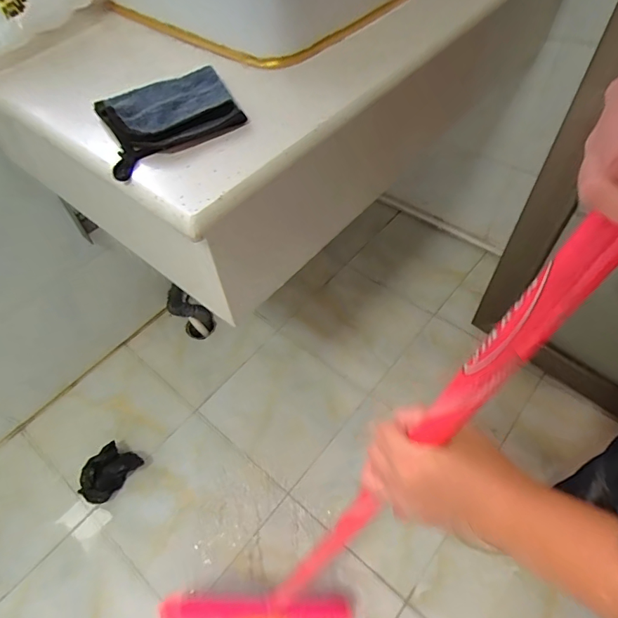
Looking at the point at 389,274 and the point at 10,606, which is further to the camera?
the point at 389,274

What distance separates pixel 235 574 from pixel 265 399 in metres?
0.373

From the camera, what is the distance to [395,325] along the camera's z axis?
3.882 feet

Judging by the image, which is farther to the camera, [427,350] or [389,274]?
[389,274]

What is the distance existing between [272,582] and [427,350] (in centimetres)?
62.6

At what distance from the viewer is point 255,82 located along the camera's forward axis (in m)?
0.467

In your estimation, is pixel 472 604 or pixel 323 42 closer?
pixel 323 42

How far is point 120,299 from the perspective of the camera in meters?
1.044

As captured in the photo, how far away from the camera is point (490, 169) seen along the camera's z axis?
116.6 cm

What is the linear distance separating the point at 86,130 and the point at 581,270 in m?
0.432

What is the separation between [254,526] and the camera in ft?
2.975

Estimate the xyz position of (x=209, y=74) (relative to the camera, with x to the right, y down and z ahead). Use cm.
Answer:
(-10.1, -23.8, 44.9)

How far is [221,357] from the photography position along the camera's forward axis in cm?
113.7

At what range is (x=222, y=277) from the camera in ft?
1.478

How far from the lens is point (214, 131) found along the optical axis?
15.98 inches

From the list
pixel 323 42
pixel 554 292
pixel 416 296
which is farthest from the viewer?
pixel 416 296

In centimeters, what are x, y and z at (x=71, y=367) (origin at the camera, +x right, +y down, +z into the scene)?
(-55.7, 13.7, 103.3)

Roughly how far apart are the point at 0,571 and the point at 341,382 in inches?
31.27

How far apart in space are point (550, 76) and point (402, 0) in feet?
1.734

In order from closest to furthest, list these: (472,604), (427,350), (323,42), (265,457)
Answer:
(323,42) → (472,604) → (265,457) → (427,350)

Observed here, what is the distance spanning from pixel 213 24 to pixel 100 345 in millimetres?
752

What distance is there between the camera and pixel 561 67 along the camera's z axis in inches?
35.97

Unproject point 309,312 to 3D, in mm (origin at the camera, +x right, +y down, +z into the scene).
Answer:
(1, 9, 1200)
